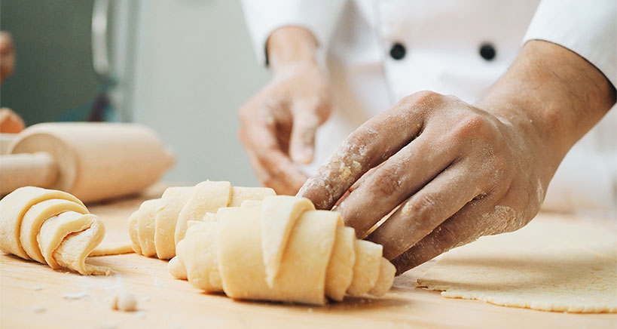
est. distance the dough located at (x=297, y=252) to the point at (x=393, y=201): 7.5 cm.
which nearer the dough located at (x=297, y=252) vs the point at (x=599, y=92): The dough located at (x=297, y=252).
the point at (x=382, y=153) range from camera: 51.4 cm.
